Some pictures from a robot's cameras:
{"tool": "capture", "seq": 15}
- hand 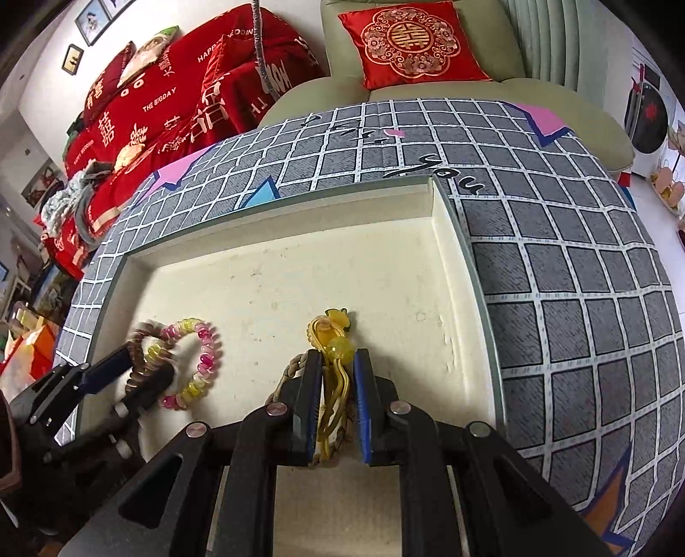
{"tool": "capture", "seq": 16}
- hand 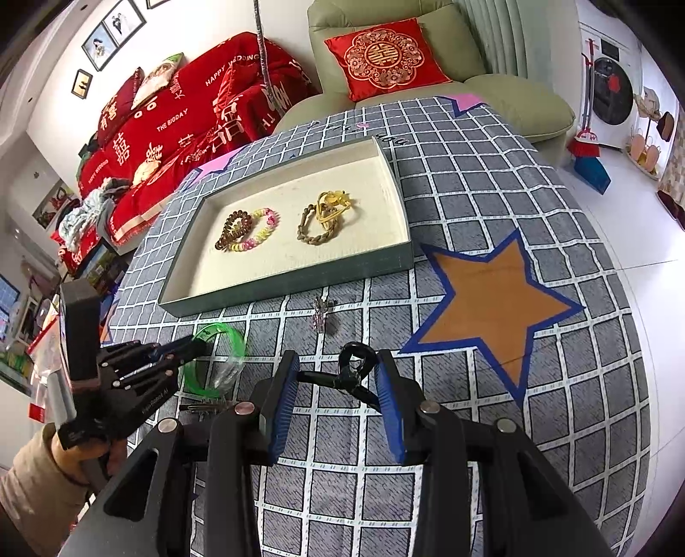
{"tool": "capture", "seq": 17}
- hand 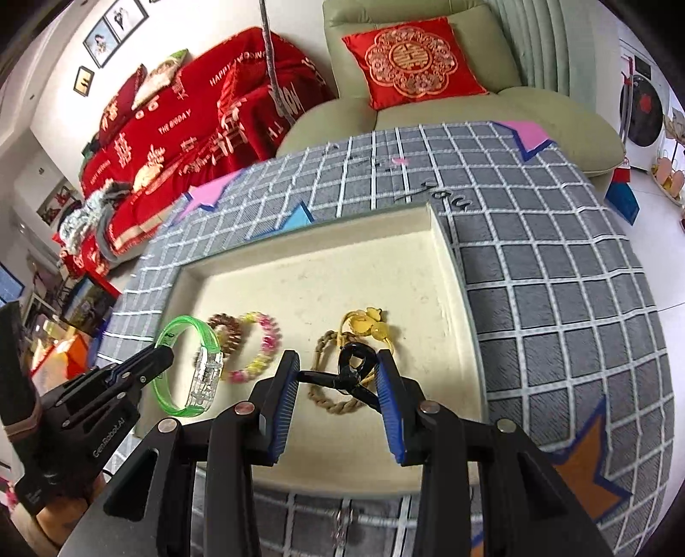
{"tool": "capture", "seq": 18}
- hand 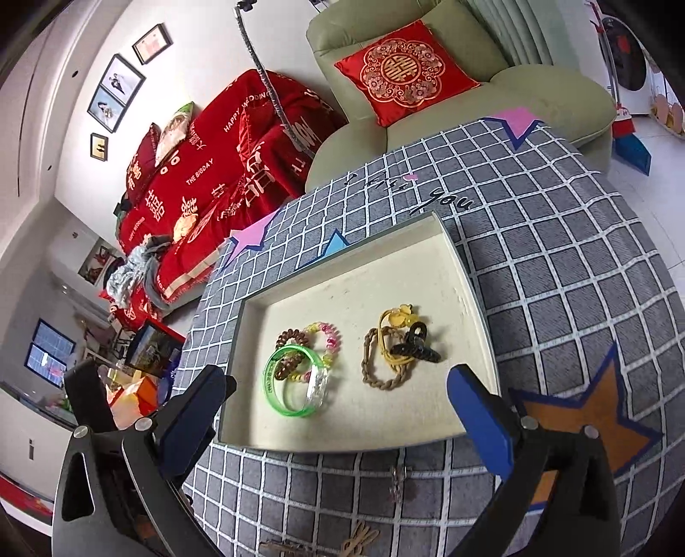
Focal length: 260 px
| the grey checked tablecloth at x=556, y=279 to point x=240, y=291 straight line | 46.9 centimeters |
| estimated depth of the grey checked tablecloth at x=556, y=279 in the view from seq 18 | 16.9 centimeters |
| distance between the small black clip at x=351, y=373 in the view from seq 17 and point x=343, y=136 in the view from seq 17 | 60.2 centimeters |
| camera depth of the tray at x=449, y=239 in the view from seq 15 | 13.2 centimeters |
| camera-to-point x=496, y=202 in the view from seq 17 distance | 22.1 centimeters |
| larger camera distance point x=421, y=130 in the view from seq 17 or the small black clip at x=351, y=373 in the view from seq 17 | point x=421, y=130 in the view from seq 17 |
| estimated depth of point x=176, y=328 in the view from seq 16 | 28.0 centimeters |
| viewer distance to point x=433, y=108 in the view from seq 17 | 59.0 centimeters |
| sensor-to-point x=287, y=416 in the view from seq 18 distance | 24.1 centimeters |
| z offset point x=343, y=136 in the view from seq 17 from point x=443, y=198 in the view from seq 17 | 31.0 centimeters |
